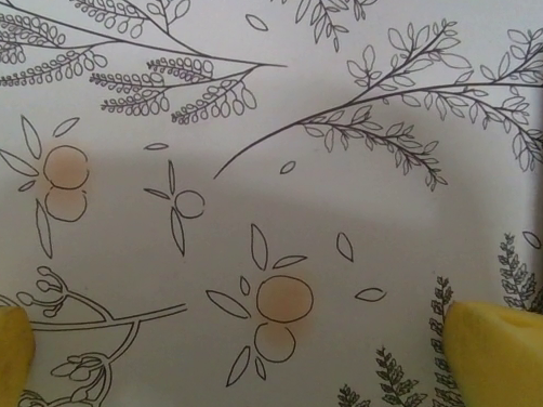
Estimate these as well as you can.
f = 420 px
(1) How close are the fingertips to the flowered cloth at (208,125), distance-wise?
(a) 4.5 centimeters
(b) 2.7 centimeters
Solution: (a) 4.5 centimeters
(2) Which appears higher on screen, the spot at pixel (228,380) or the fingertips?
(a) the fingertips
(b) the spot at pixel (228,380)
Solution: (a) the fingertips
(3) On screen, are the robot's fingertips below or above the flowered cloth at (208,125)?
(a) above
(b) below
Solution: (b) below
